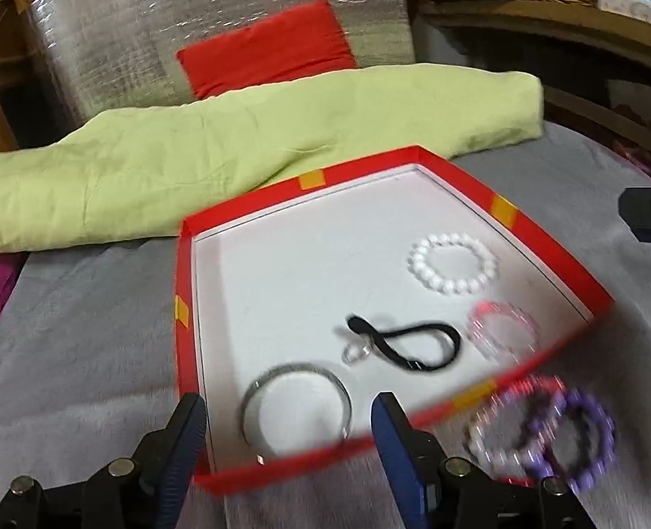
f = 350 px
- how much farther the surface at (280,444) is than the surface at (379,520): 0.034 m
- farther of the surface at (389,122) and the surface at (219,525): the surface at (389,122)
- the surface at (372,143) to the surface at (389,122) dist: 0.041 m
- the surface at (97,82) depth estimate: 0.711 m
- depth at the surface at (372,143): 0.392 m
